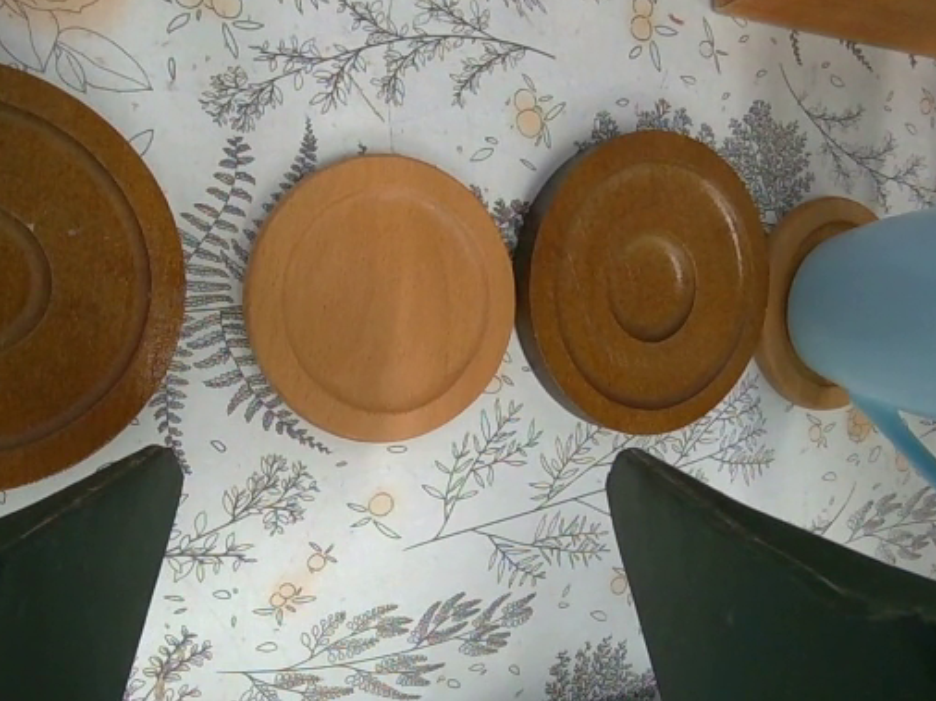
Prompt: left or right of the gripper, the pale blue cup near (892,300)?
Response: right

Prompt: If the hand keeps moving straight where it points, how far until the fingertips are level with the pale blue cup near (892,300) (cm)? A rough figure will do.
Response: about 10cm

